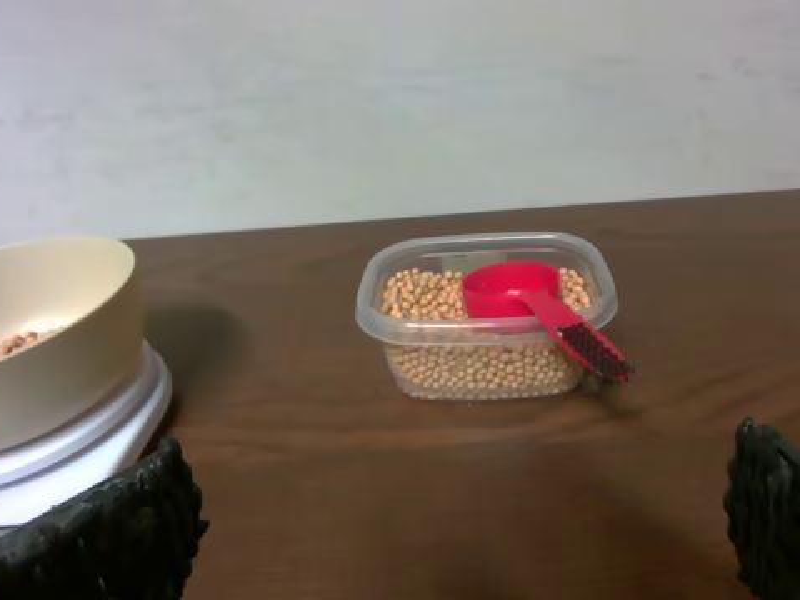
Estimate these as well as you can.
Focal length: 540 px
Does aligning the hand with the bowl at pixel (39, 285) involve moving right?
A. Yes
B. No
B

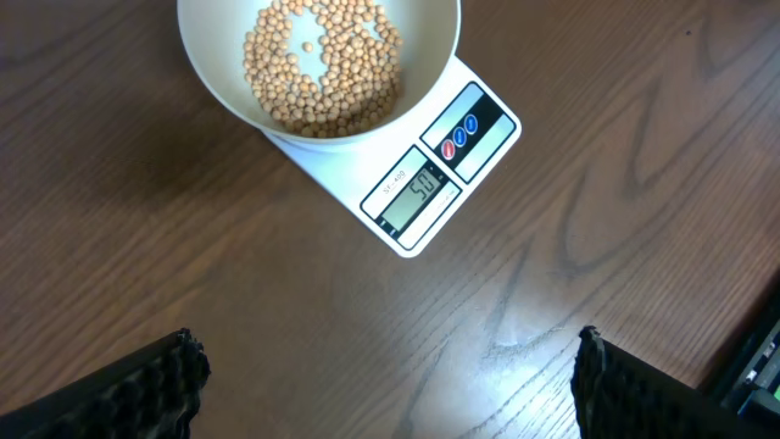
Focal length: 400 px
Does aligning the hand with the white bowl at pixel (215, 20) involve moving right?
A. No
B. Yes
A

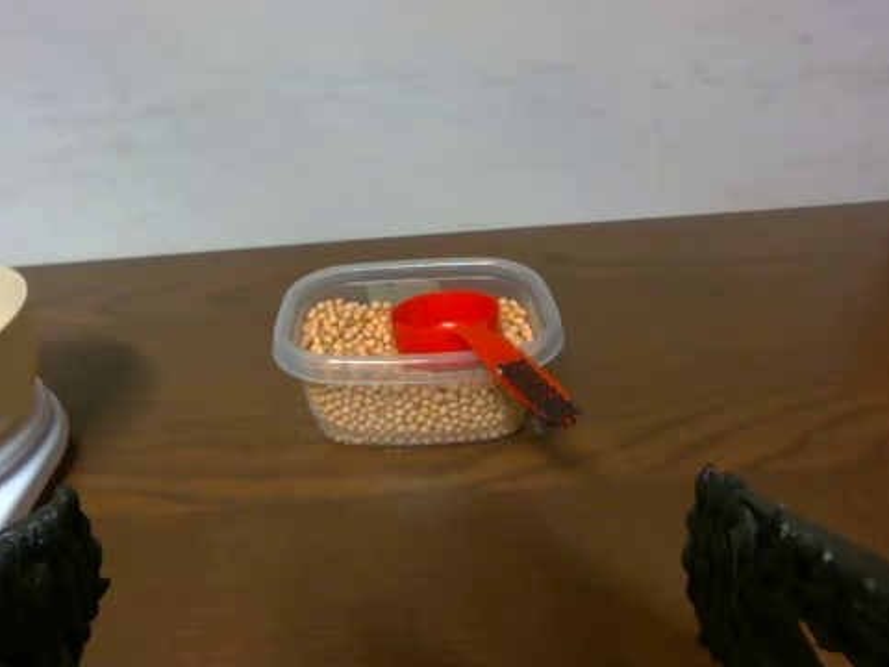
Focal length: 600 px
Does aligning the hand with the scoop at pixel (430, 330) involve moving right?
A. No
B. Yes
B

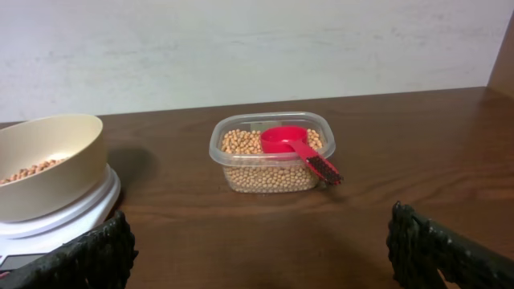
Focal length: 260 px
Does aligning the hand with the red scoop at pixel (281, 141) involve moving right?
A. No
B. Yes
B

